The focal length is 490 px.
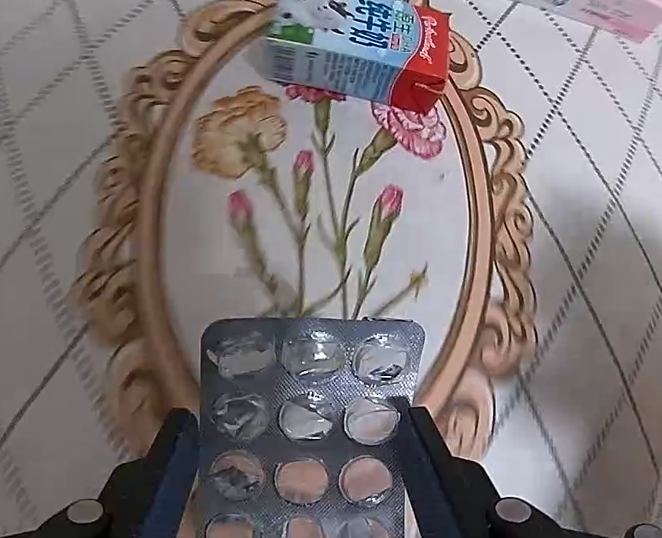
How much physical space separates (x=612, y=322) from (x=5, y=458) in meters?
0.360

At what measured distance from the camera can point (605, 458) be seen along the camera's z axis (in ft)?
0.788

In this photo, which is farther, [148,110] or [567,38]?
[567,38]

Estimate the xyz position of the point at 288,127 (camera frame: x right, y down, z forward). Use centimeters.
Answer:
(-2.3, -7.7, 25.4)

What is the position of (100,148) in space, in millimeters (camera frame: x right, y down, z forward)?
(-132, -71, 250)

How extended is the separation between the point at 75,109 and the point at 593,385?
35.4 cm

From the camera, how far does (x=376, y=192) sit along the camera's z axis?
0.253 m

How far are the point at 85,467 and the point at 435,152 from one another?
0.253 meters

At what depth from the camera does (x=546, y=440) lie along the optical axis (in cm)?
23.9

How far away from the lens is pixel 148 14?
0.275 meters

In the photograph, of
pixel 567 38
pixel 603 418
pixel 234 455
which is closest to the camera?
pixel 234 455

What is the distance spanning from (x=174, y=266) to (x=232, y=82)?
11.0 centimetres

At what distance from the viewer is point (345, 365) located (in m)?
0.141

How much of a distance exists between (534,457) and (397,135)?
19.3 centimetres

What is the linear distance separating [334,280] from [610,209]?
0.629ft

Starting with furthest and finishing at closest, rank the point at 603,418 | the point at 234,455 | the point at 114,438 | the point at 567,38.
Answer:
the point at 567,38 → the point at 603,418 → the point at 114,438 → the point at 234,455

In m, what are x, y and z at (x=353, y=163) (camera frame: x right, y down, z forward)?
(0.012, -0.056, 0.254)

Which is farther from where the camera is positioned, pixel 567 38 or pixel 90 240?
pixel 567 38

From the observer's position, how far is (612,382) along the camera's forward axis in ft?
0.829

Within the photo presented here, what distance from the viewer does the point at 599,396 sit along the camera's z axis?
0.820 ft

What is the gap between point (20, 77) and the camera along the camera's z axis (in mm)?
257

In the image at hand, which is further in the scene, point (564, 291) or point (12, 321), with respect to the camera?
point (564, 291)

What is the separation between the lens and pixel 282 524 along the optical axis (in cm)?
12.8
